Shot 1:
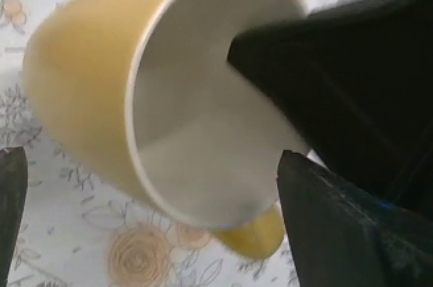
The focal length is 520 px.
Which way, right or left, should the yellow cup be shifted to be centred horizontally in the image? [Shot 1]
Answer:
right
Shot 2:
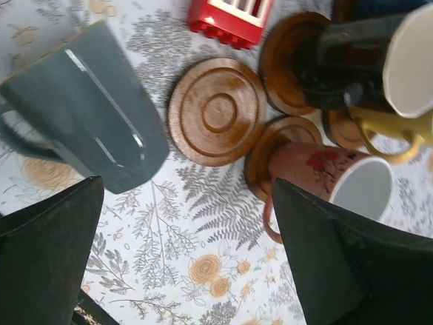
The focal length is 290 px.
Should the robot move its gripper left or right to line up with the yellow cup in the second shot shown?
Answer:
right
